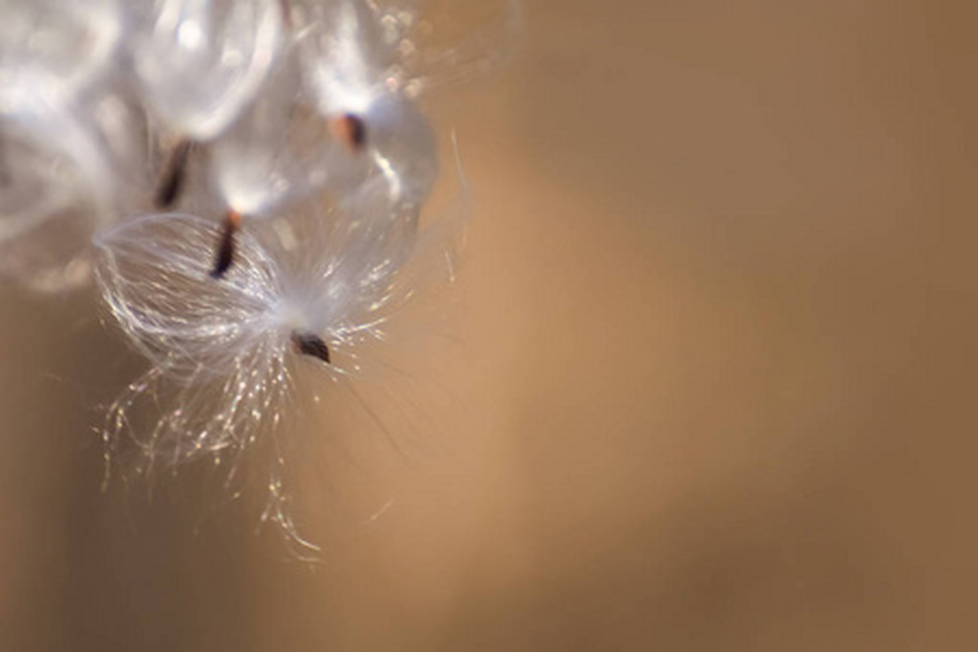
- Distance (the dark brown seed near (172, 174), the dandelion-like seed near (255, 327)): 0.038 m.
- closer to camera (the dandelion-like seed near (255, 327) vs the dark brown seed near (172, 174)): The dark brown seed.
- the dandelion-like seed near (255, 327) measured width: 0.039 m.
